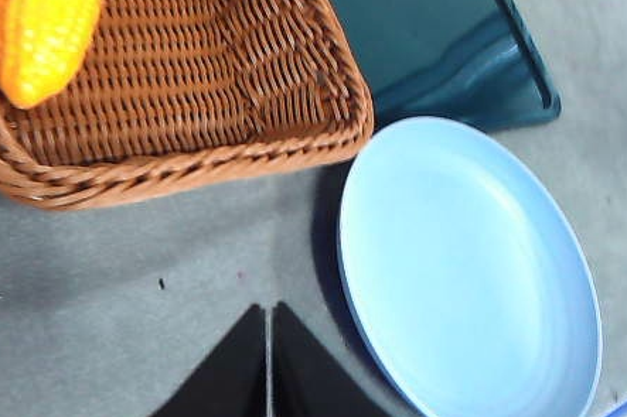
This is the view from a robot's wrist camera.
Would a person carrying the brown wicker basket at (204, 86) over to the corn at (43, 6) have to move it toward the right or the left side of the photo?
left
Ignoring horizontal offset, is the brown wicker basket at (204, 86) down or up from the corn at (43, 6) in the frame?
down
